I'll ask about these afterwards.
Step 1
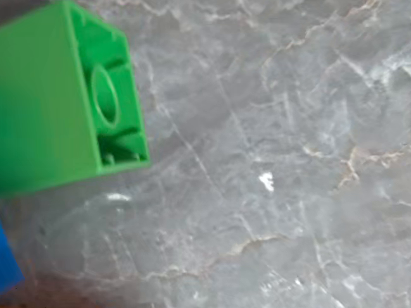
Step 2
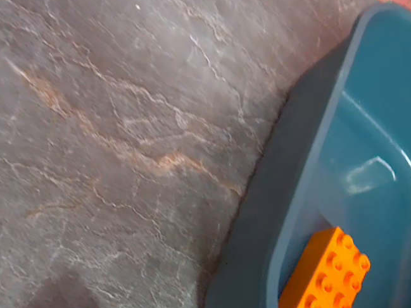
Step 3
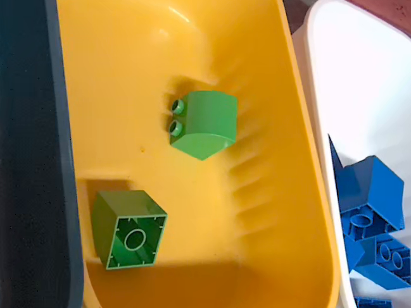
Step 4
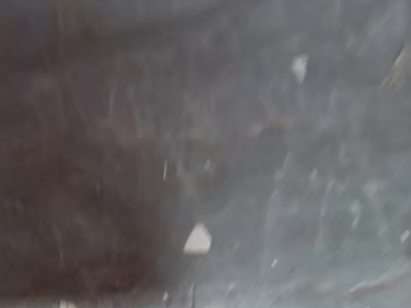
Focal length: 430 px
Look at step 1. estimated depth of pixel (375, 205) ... 159 mm
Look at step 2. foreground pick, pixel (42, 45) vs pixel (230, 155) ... pixel (42, 45)
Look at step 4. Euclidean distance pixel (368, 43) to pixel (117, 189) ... 90 mm
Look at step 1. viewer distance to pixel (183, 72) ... 129 mm
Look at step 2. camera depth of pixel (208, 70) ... 291 mm
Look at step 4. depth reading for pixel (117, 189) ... 132 mm
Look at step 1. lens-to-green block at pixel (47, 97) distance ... 84 mm
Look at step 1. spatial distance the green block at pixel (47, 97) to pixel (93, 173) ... 17 mm
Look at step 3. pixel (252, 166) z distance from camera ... 304 mm
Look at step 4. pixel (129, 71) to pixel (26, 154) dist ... 39 mm
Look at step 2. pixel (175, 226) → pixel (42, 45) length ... 116 mm
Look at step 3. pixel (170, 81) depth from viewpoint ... 313 mm
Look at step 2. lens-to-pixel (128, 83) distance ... 251 mm
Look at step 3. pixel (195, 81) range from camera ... 330 mm
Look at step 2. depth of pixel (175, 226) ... 239 mm
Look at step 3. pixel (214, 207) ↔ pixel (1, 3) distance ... 176 mm
